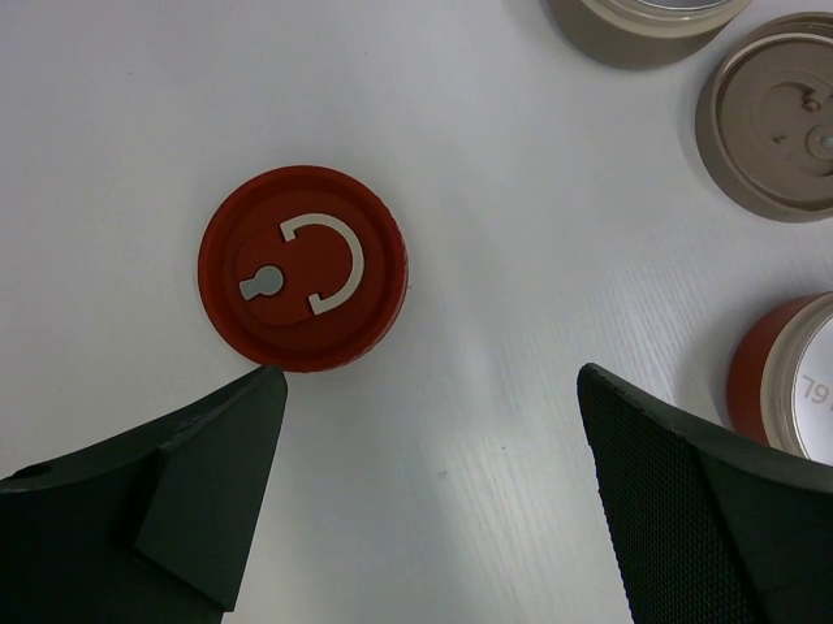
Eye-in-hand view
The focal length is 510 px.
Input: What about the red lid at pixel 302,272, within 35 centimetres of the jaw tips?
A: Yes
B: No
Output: A: Yes
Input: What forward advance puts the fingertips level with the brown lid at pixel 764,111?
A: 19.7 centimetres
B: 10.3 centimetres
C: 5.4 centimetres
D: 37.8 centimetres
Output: A: 19.7 centimetres
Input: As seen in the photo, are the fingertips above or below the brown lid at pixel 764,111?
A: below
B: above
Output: A: below
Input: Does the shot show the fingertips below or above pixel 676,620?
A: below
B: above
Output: B: above
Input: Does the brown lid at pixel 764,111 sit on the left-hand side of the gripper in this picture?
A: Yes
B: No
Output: B: No
